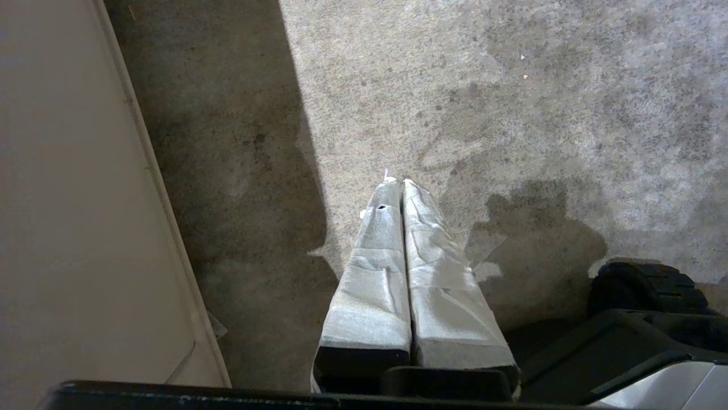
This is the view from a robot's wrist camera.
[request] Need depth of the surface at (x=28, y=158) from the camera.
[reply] 210 mm from the camera.
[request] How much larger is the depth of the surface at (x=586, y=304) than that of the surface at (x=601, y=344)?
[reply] About 208 mm.
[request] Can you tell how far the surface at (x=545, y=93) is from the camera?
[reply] Close to 463 mm.
